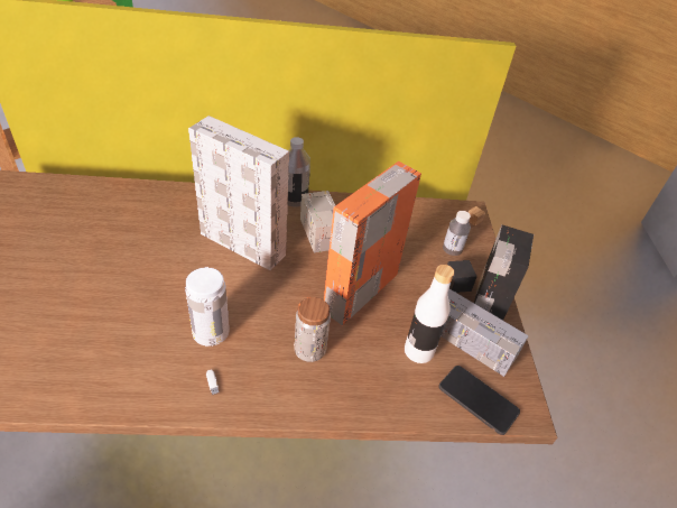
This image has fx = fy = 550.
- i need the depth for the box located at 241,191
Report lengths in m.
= 1.100
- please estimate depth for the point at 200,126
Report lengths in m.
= 1.079
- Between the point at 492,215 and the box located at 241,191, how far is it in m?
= 2.019
